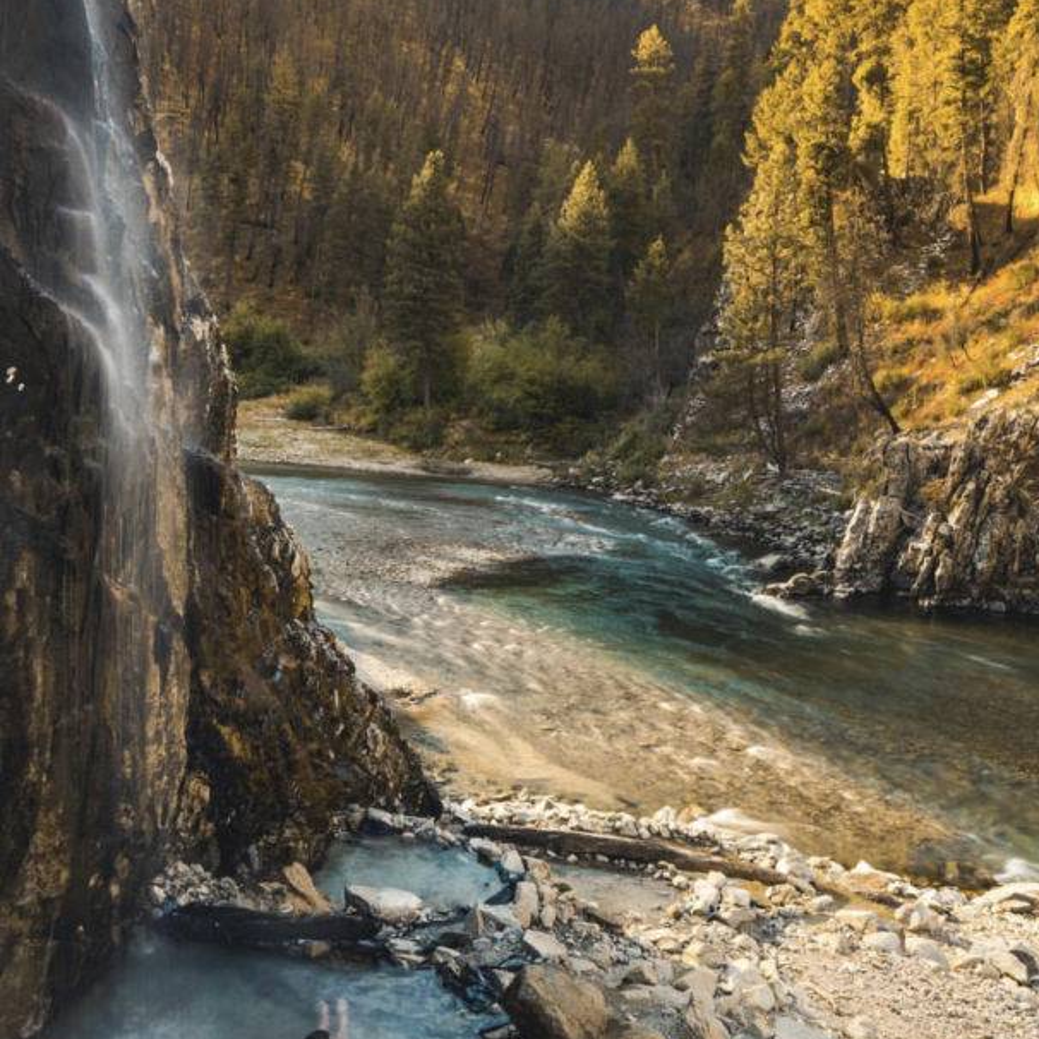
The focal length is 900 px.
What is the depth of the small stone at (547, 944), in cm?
703.1
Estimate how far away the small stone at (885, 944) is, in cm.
833.6
